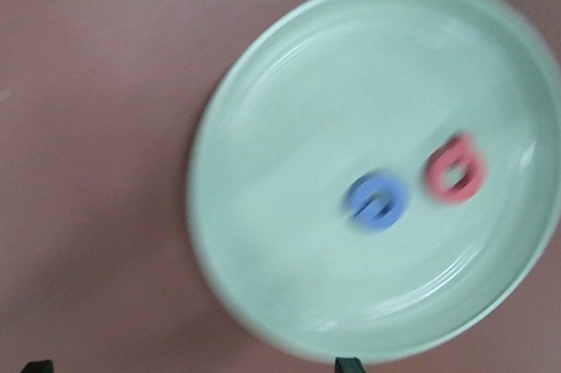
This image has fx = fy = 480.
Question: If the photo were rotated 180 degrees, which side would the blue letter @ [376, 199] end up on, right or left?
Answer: Left

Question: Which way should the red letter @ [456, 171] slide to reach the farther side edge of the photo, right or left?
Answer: Left

